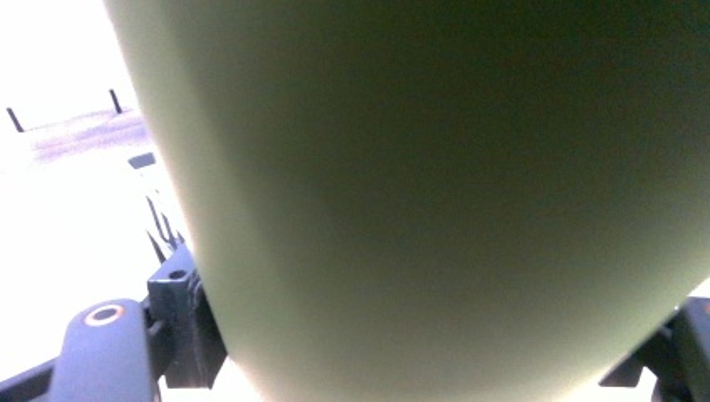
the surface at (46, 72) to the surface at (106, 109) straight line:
0.7 metres
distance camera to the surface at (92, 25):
1.3 metres
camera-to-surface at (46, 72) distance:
1.3 metres
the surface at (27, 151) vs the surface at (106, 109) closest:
the surface at (27, 151)
